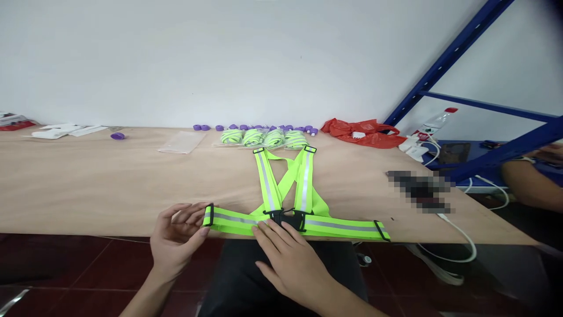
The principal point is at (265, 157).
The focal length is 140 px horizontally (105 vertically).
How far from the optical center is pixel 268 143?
1.789ft

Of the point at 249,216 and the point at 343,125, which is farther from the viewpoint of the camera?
the point at 343,125

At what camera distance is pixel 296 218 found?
0.988 ft

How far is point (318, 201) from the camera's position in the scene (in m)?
0.333

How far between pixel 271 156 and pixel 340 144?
32.6 centimetres

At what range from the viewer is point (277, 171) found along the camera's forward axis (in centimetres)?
44.8

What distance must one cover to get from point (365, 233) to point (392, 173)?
0.964ft

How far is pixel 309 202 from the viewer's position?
0.327m

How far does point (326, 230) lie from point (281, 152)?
1.117 ft

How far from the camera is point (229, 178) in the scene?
1.384 feet

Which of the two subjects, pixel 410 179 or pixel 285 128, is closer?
pixel 410 179

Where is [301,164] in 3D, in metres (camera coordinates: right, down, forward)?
(0.118, 0.033, 0.452)

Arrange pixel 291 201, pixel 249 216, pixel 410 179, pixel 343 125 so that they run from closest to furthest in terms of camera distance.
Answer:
pixel 249 216 < pixel 291 201 < pixel 410 179 < pixel 343 125

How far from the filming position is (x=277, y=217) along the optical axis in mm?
306

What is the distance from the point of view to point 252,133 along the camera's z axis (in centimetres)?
59.2

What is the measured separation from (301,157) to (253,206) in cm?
26.9

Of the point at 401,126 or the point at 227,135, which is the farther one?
the point at 401,126

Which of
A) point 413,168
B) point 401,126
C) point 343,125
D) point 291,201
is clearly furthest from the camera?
point 401,126

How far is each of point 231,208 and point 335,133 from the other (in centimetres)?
60.7

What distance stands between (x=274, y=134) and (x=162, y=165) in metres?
0.439

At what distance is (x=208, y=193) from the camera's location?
372 mm

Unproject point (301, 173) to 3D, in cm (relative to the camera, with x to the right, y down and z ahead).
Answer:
(10.8, 6.6, 42.2)

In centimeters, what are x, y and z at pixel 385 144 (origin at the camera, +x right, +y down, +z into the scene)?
(51.5, -7.3, 59.0)
